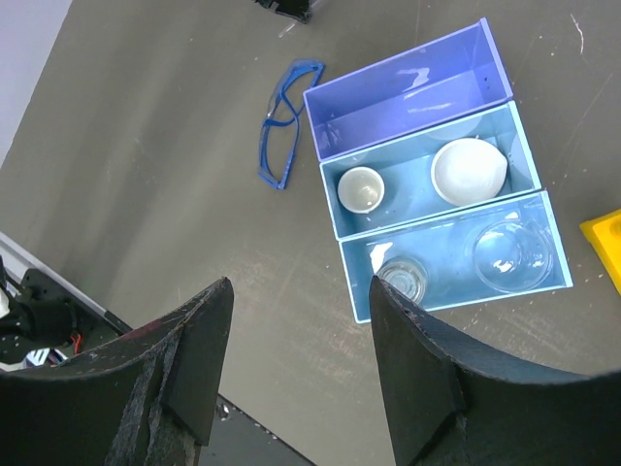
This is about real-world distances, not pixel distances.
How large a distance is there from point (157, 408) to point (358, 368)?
34.6 cm

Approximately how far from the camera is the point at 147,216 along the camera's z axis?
49.5 cm

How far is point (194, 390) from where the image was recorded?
3.81 inches

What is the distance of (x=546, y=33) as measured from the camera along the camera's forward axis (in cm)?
36.7

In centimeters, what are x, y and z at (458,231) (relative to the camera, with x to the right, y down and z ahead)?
(14.6, -0.5, 37.3)

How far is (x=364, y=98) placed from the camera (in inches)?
15.61

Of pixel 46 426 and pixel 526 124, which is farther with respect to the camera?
pixel 526 124

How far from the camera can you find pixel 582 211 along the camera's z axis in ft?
1.129

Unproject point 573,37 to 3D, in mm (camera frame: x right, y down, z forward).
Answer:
(252, -190, 359)

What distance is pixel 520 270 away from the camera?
0.327 metres

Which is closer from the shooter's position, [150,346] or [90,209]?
[150,346]

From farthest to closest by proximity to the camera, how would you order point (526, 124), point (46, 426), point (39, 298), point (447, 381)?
point (39, 298) → point (526, 124) → point (447, 381) → point (46, 426)

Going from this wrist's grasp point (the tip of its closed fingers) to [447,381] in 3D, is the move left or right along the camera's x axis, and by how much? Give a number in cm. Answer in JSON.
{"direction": "right", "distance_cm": 2.9}

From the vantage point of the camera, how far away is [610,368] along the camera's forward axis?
32.7cm

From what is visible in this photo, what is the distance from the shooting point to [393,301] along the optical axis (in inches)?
4.53

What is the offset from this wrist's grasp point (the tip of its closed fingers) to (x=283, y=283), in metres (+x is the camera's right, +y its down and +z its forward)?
(-0.026, 0.033, 0.279)

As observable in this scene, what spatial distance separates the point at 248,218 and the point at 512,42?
0.333 metres

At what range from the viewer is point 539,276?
0.292 meters

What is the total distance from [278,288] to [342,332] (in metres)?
0.085

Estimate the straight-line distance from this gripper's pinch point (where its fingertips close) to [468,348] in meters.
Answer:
0.077

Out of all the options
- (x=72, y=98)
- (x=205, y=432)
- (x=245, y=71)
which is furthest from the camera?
(x=72, y=98)

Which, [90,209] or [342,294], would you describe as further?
[90,209]

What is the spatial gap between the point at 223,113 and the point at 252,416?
0.361 meters

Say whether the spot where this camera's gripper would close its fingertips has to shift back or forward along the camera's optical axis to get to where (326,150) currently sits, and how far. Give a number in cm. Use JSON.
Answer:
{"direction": "forward", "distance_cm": 23.4}

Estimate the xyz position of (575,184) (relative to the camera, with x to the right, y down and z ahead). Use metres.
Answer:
(0.245, -0.047, 0.348)

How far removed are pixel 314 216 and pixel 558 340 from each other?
0.262 metres

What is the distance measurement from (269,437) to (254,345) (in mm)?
100
